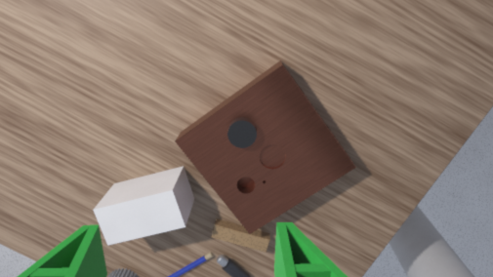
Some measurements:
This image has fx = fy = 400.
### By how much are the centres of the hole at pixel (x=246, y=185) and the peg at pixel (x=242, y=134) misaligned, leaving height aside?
~69 mm.

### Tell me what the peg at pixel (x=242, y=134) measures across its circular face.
~33 mm.

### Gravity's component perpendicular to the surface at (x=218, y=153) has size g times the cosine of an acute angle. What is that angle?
~0°.

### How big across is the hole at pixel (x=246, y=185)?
~22 mm.

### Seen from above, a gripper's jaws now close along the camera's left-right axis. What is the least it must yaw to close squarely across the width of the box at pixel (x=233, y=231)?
~78°.

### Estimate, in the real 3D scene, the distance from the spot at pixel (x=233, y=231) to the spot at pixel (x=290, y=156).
~134 mm.

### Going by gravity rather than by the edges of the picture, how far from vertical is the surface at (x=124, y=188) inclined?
~0°.

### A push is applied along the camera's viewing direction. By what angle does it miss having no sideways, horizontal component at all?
~19°.

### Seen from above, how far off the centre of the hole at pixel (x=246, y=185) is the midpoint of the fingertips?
~150 mm.

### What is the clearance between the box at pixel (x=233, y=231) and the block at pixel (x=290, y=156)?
~12 mm.

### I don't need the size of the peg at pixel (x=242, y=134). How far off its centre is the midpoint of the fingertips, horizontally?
~82 mm.

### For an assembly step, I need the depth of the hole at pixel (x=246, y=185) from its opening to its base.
~17 mm.

